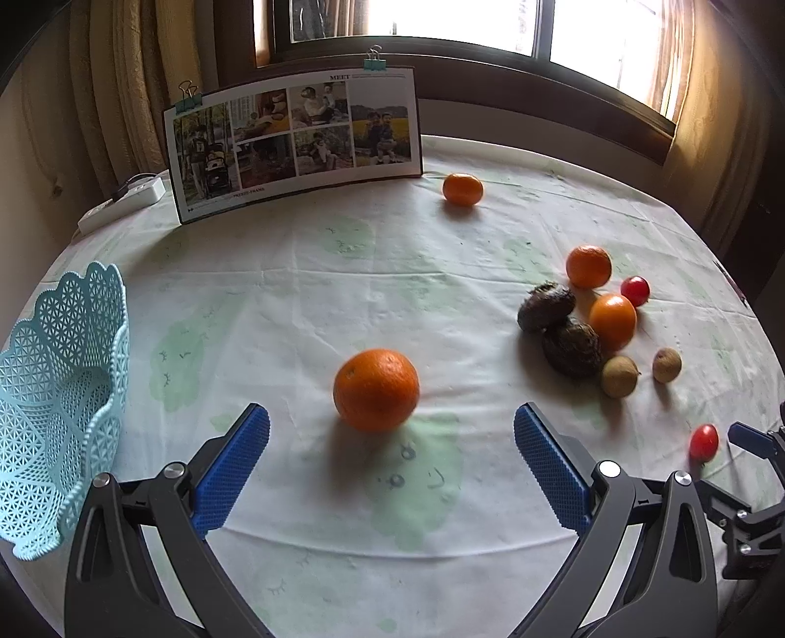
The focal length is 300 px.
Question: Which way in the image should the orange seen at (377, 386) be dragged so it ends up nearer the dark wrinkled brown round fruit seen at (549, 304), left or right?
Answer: right

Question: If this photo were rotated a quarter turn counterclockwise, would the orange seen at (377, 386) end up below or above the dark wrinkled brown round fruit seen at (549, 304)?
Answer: below

